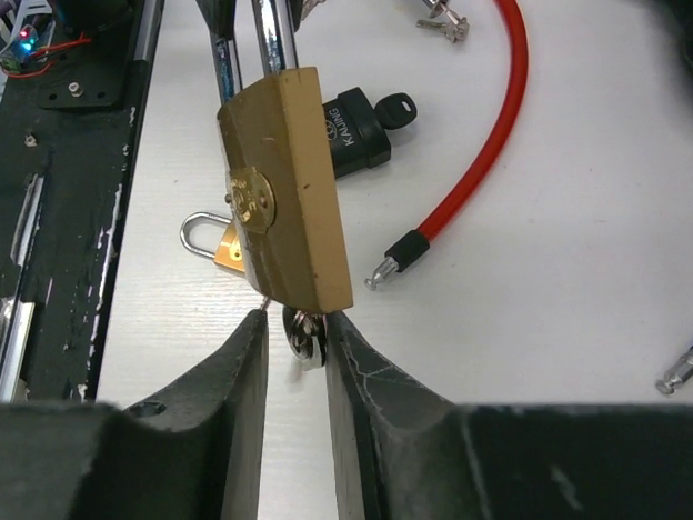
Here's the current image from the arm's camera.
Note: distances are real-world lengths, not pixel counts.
Operator: Say how far point x=39, y=130 is from point x=604, y=168.
Robot: Approx. 41.8 centimetres.
Operator: How far is point x=604, y=168 from me, looking through this camera?
Robot: Approx. 34.7 centimetres.
Operator: How much distance separates the camera from point x=322, y=440?
Robot: Approx. 28.1 centimetres.
